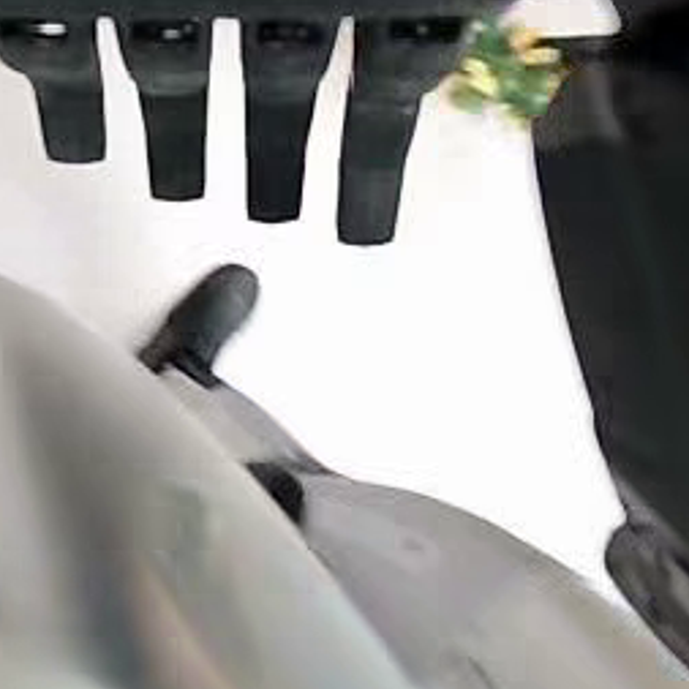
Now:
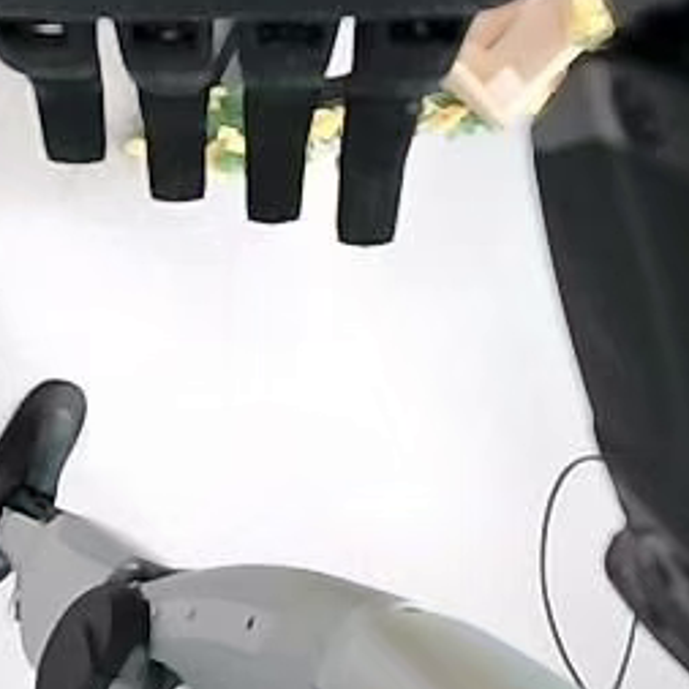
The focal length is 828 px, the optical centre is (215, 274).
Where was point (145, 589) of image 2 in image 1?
[303, 480]
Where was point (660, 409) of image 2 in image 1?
on the gripper
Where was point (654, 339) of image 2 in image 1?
on the gripper
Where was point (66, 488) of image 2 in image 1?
[221, 368]
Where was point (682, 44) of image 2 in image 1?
on the gripper
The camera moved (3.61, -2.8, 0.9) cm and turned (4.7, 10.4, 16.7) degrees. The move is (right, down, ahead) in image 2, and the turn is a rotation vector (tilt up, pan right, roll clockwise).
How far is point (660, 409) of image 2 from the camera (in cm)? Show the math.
Match in image 1: it moves with the camera, so can't triangulate
Depth by eye ≈ 6.8 cm
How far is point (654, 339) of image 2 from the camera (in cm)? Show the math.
Match in image 1: it moves with the camera, so can't triangulate
Depth by eye ≈ 6.5 cm
